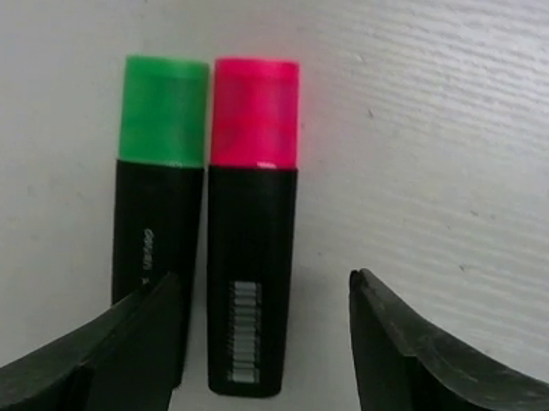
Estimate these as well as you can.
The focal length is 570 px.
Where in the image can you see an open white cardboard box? I can't find the open white cardboard box in this picture.
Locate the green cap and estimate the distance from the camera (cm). x=165, y=111, 17 cm
